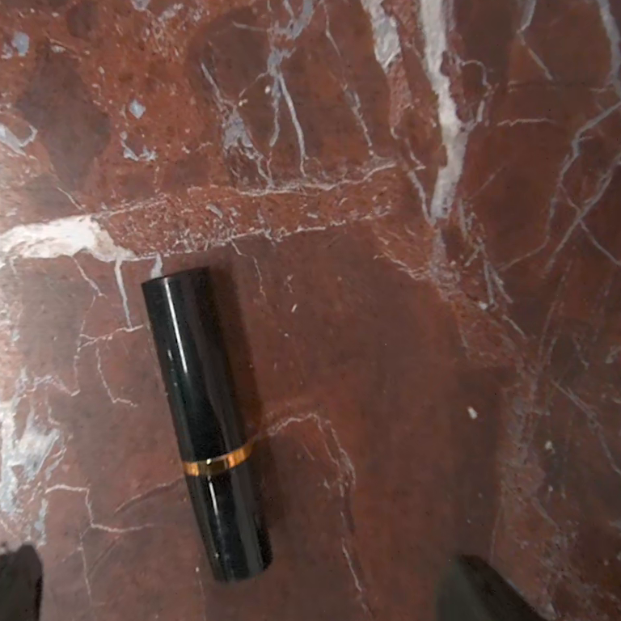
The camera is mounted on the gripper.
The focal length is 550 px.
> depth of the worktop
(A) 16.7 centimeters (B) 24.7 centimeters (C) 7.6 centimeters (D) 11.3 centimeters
A
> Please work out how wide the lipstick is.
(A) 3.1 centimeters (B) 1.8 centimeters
B
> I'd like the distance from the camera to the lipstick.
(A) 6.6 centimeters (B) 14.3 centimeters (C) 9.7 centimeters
B
